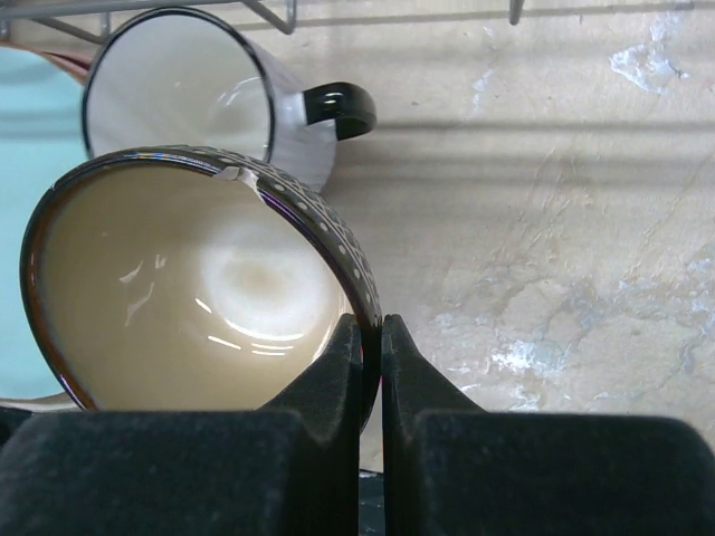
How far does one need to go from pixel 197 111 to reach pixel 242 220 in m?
0.070

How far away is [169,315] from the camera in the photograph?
0.178 metres

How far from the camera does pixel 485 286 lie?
27.4cm

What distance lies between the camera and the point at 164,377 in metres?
0.176

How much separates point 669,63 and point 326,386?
0.251 meters

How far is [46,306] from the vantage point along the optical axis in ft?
0.509

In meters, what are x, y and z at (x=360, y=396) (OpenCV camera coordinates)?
(0.001, 0.023, 0.085)

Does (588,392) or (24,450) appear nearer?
(24,450)

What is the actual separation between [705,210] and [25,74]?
1.185 feet

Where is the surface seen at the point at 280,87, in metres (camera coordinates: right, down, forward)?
(-0.030, -0.072, 0.195)

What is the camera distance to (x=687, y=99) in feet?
0.773

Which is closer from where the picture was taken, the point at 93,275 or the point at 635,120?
the point at 93,275

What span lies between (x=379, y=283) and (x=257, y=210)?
0.139m

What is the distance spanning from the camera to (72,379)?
0.163 m

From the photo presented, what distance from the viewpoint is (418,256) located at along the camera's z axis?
0.281m

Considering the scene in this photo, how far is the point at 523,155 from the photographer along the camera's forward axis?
0.849ft

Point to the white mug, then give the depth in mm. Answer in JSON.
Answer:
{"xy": [197, 94], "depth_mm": 203}
